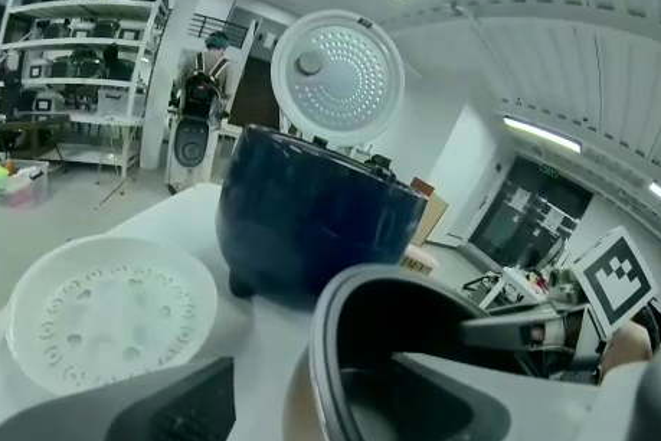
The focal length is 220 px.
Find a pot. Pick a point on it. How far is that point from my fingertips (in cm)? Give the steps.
Where the fingertips would meet: at (323, 351), depth ≈ 11.0 cm
Pot: at (304, 214), depth ≈ 19.8 cm
Ahead = object depth - fingertip depth = 19.8 - 11.0 = 8.8 cm
Right of the fingertips ≈ -1.1 cm
Down from the fingertips ≈ -8.8 cm
Distance = sqrt(ahead^2 + right^2 + down^2) = sqrt(8.8^2 + (-1.1)^2 + (-8.8)^2) = 12.5 cm
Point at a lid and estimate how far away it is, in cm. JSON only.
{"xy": [337, 67], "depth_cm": 33.7}
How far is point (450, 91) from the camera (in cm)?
251.6
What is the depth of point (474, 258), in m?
3.789
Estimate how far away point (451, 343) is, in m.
0.194
